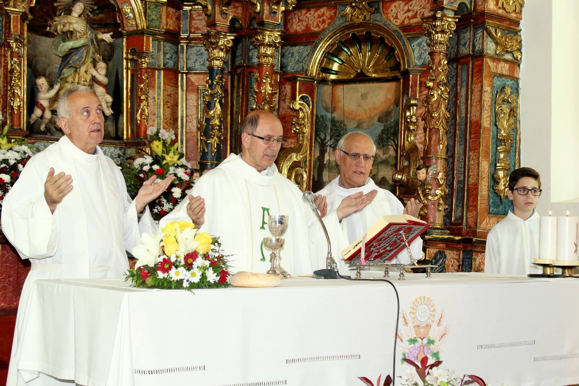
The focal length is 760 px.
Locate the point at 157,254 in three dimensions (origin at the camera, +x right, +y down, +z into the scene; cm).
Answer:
(-65, 30, 376)

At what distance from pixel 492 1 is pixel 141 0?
4741mm

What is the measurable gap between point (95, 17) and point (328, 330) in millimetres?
7992

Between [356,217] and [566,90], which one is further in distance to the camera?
[566,90]

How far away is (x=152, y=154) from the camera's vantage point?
10062mm

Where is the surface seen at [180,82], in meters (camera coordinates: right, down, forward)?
(-1.55, -1.57, 10.91)

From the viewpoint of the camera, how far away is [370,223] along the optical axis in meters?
6.77

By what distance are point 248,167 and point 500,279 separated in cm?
192

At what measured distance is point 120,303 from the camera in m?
3.45

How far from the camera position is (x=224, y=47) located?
10.2 meters

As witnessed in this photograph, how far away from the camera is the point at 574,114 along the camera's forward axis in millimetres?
8297

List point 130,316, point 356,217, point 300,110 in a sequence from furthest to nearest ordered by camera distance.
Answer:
1. point 300,110
2. point 356,217
3. point 130,316

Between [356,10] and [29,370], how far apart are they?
279 inches

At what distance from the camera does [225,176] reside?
18.0 ft

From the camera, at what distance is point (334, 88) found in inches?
412

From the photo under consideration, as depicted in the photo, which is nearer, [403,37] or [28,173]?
[28,173]

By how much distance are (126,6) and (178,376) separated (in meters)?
8.02

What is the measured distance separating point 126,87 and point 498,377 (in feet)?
24.6

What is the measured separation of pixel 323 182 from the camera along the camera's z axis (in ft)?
34.3

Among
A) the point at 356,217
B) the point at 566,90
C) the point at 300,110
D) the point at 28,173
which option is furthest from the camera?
the point at 300,110

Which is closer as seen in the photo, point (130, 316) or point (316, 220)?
point (130, 316)

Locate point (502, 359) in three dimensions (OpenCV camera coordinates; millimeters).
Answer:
(1273, 996, 4570)

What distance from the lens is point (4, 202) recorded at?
15.7 ft
